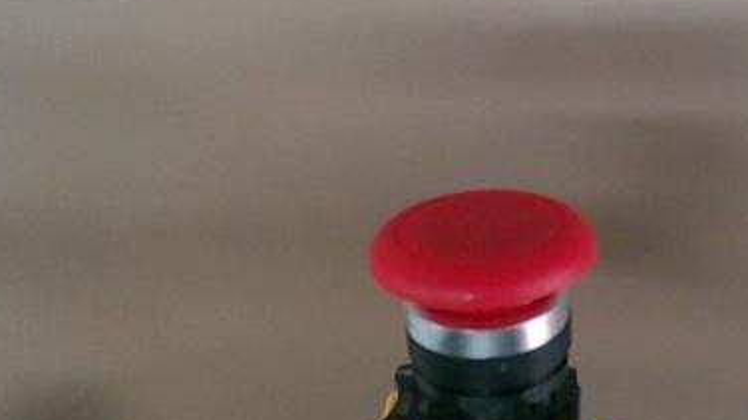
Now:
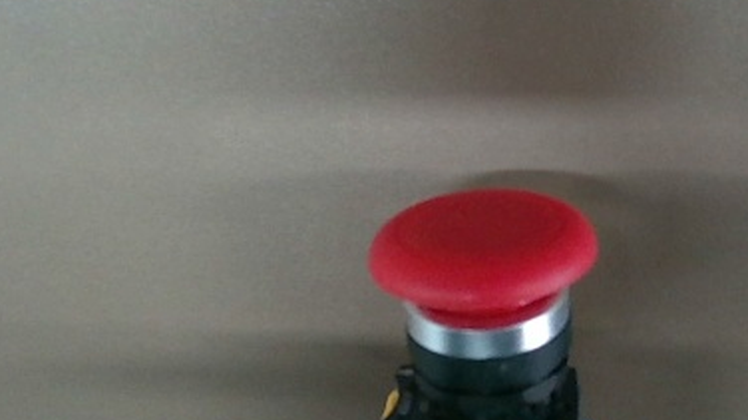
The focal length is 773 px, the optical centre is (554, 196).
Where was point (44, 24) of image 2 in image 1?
[705, 45]
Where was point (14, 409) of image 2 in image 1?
[644, 232]
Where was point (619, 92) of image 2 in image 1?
out of view
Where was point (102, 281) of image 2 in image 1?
[705, 165]
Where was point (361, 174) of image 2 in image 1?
out of view
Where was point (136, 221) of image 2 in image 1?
[728, 136]
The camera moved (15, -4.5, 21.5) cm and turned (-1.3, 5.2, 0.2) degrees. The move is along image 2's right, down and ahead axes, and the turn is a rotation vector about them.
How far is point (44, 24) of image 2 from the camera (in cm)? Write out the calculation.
In image 1: (705, 45)
Lens distortion: small
Corrected for the turn = (705, 45) rotated by (1.3, -5.2, -0.2) degrees = (633, 28)
Disparity in x = 633 − 44 = 589 px
Pixels from centre = 633 − 554 = 79 px
Depth = (focal length × move right − pixels from centre × move ahead) / disparity = (773 × 15 − 79 × 21.5) / 589 = (11595 − 1698.5) / 589 = 9896.5 / 589 = 16.8 cm
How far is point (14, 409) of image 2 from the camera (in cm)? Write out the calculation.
In image 1: (644, 232)
Lens distortion: small
Corrected for the turn = (644, 232) rotated by (1.3, -5.2, -0.2) degrees = (573, 214)
Disparity in x = 573 − 14 = 559 px
Pixels from centre = 573 − 554 = 19 px
Depth = (focal length × move right − pixels from centre × move ahead) / disparity = (773 × 15 − 19 × 21.5) / 559 = (11595 − 408.5) / 559 = 11186.5 / 559 = 20.0 cm
